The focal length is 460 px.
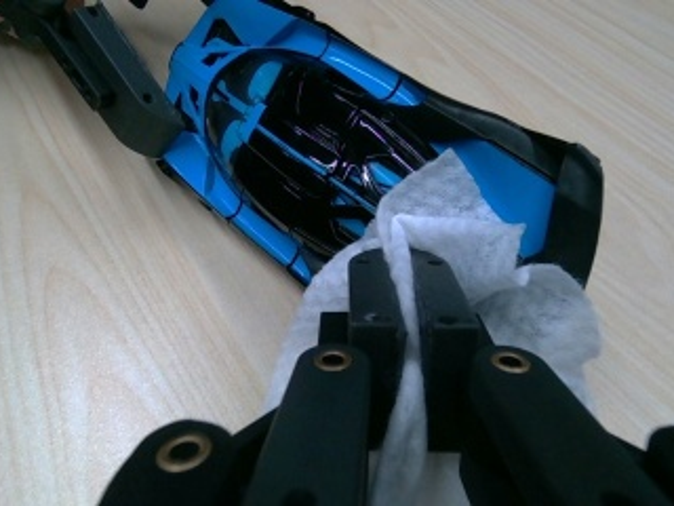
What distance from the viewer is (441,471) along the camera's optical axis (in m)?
0.073

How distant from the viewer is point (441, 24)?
24.6 centimetres

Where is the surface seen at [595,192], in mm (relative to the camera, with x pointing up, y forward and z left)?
(16, 121, -69)

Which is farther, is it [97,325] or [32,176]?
[32,176]

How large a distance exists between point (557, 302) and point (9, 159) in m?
0.195

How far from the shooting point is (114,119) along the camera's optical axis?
0.495 ft

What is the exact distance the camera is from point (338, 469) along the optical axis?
4.9cm

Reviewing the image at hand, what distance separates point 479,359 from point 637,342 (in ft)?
0.330

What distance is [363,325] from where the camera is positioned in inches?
2.86

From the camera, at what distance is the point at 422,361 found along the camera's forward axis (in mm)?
77

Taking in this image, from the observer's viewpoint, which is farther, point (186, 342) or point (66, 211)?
point (66, 211)

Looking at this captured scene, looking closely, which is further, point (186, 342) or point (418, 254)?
point (186, 342)

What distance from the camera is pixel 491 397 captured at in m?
0.060

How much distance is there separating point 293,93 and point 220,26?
38 mm

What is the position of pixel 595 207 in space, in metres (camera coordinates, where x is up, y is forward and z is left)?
(0.012, 0.121, -0.069)

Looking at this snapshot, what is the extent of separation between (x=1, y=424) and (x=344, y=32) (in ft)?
0.713

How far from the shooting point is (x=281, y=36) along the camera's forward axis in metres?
0.139
